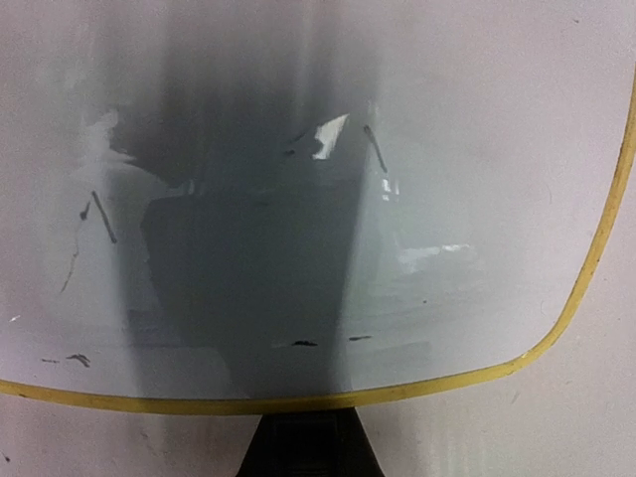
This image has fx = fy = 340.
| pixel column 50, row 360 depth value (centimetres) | 8.6 |
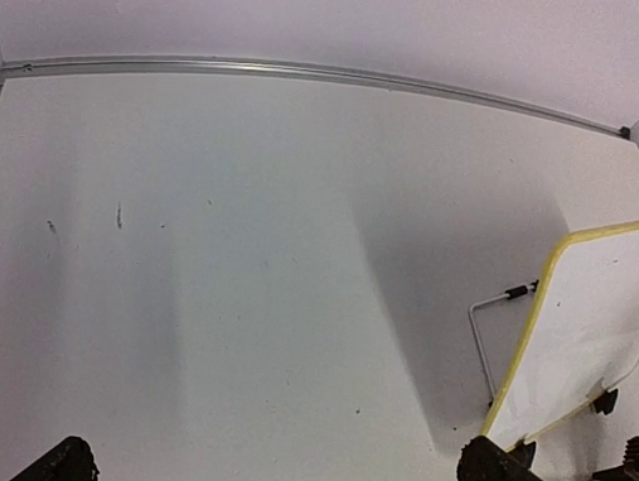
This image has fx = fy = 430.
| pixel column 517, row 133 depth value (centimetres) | 58.7 |
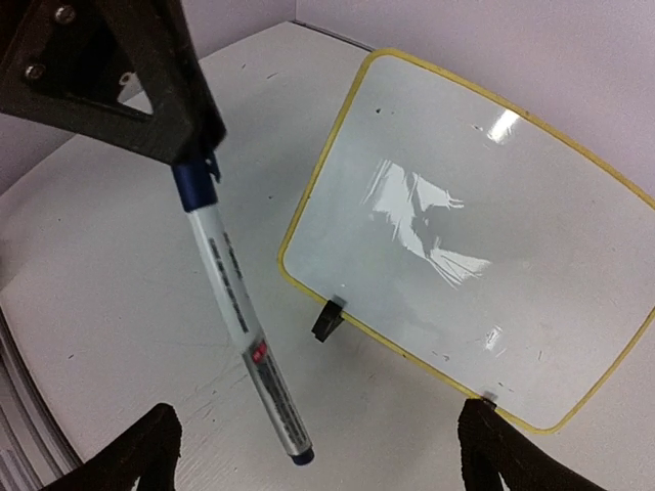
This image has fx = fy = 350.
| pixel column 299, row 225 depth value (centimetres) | 29.5 |
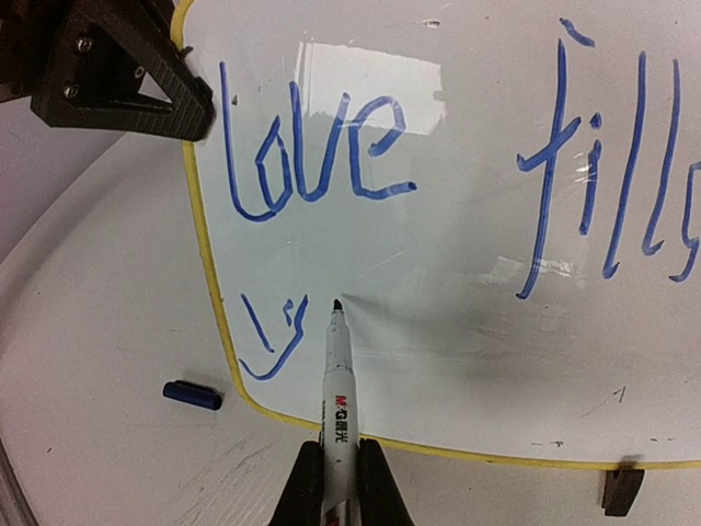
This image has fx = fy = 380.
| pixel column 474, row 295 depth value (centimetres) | 12.8 |
